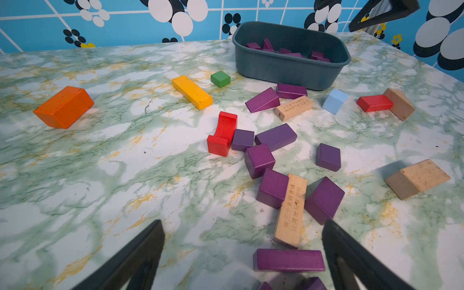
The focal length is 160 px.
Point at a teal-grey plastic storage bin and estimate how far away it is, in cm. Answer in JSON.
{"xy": [283, 72], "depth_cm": 33.8}
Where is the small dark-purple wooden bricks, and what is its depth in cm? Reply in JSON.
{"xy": [288, 259], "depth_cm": 14.5}
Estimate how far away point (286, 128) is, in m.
0.263
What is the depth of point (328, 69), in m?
0.311
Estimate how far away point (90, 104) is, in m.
0.274
